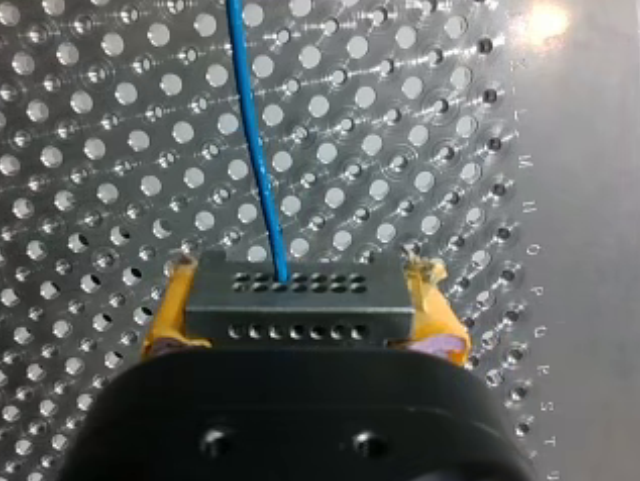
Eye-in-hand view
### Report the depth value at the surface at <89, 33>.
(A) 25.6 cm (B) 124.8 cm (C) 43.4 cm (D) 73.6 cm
A

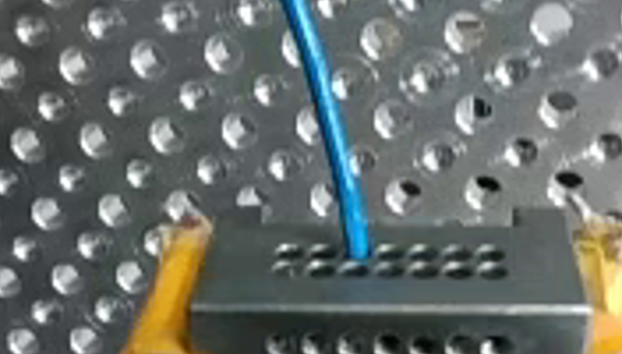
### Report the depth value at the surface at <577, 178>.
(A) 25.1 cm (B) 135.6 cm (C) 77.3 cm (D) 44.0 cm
A

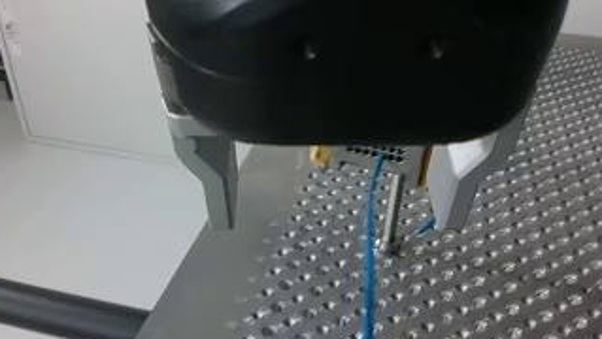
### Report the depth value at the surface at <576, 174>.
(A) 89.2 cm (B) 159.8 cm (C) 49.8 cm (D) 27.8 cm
C

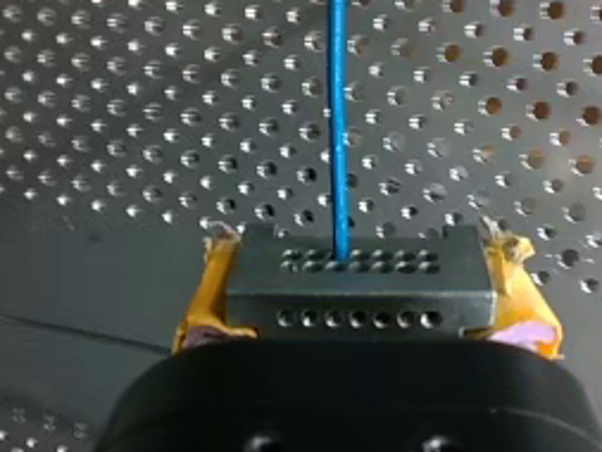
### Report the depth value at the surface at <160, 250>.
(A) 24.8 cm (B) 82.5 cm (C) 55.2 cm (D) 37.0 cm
D

